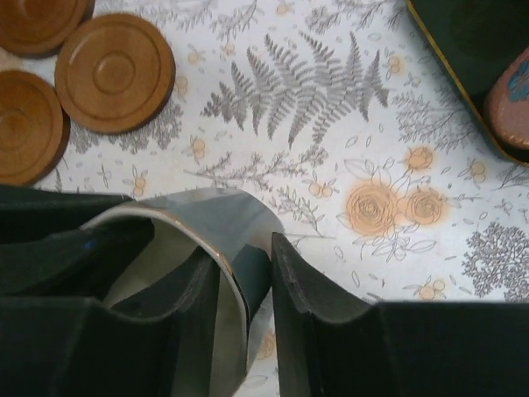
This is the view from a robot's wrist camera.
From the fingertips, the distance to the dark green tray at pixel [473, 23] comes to 27.3 centimetres.
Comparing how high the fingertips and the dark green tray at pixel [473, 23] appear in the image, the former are lower.
